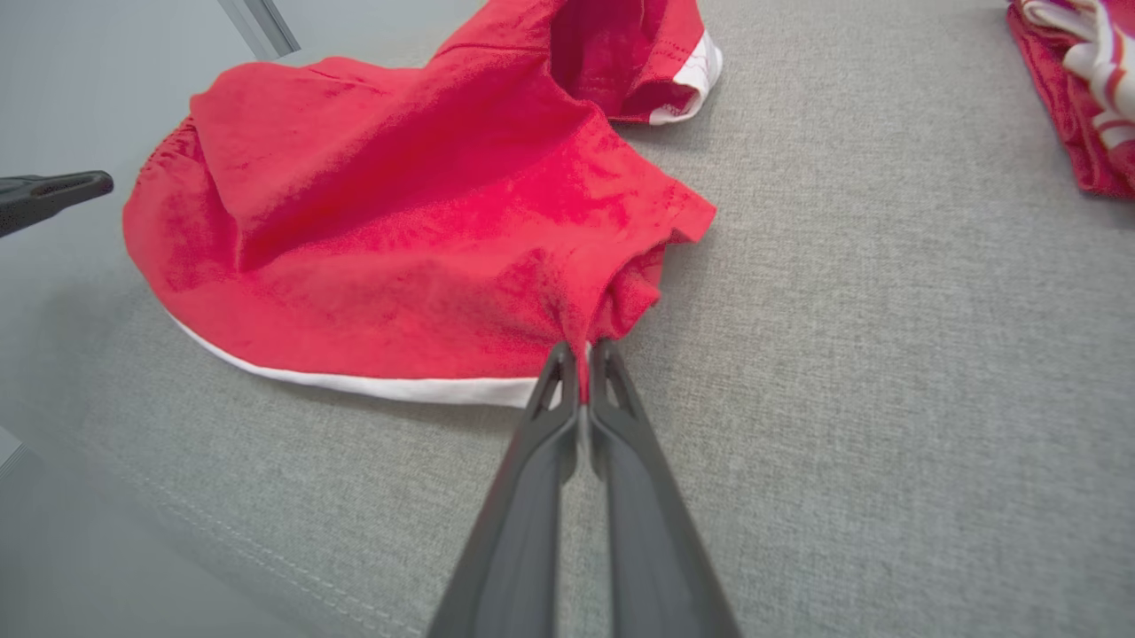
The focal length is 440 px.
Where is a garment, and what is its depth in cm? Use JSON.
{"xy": [400, 224], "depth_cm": 20.2}
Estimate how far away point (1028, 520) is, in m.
0.105
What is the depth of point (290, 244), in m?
0.206
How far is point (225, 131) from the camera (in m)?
0.212
